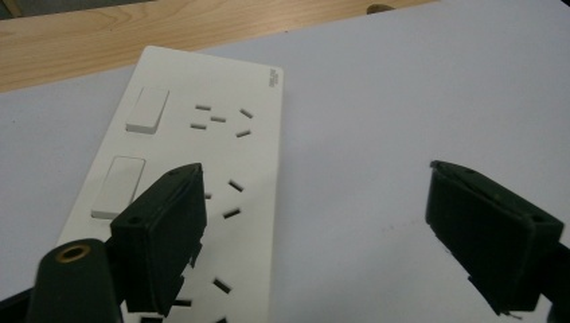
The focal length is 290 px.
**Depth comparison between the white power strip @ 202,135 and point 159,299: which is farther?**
the white power strip @ 202,135

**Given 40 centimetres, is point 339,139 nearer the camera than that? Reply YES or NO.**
YES

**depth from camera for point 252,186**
13.9 centimetres

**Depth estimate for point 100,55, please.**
22.3 centimetres

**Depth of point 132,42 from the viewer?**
23.6 centimetres

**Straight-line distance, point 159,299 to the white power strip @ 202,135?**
9.3 centimetres

